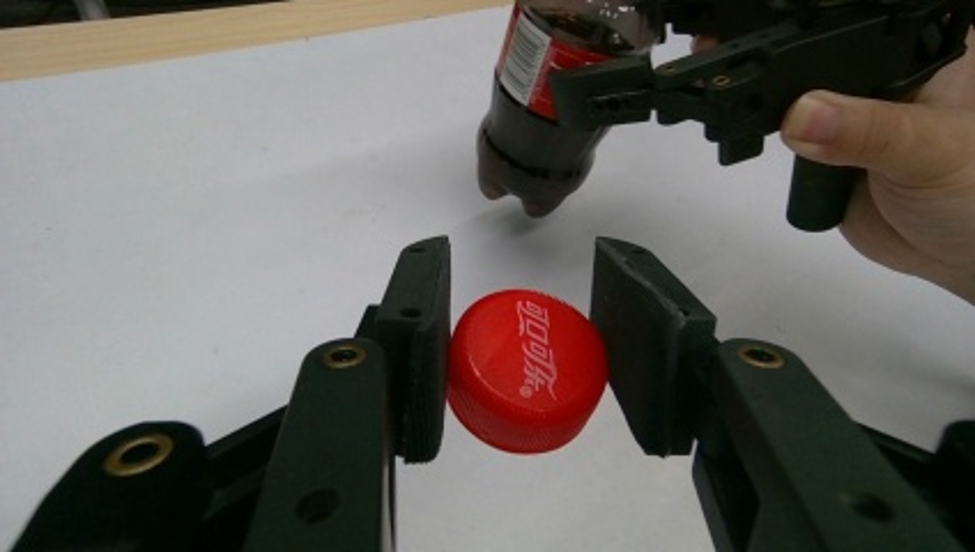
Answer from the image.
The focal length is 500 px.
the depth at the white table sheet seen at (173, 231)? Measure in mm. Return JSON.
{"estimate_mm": 252}
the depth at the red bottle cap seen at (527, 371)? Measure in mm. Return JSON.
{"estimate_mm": 87}
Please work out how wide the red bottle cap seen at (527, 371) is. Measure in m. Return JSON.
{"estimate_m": 0.03}
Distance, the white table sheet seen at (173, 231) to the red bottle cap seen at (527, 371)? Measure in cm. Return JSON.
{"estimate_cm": 24}
